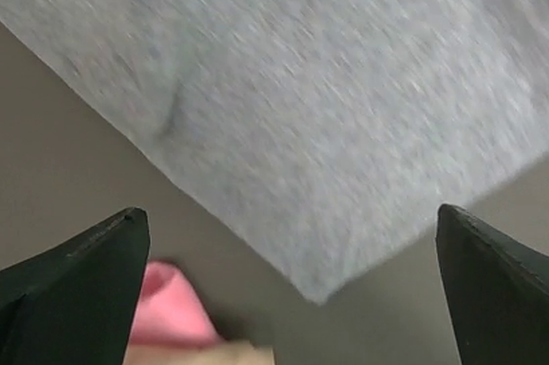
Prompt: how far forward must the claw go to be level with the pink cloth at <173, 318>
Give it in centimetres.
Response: That'd be 3.6 centimetres.

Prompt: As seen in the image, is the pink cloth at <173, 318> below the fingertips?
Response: Yes.

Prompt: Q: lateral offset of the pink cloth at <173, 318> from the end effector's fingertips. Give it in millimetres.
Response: From here, 64 millimetres to the left.

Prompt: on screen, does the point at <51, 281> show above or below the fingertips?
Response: The point at <51, 281> appears below the fingertips in the frame.

